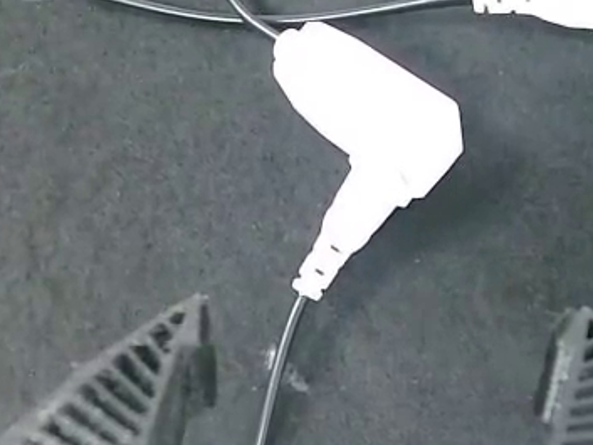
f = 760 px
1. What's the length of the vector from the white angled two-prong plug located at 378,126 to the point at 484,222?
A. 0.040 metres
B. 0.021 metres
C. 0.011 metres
A
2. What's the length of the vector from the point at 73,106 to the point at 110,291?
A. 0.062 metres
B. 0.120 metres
A
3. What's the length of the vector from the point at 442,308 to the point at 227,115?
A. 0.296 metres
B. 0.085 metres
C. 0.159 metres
B
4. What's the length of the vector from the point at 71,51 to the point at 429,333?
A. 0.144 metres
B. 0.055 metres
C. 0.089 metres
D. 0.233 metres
A
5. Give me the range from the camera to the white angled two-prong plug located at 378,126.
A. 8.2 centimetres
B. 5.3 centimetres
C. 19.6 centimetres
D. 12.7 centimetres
C
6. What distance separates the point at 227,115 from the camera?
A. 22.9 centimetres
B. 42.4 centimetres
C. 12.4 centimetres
A
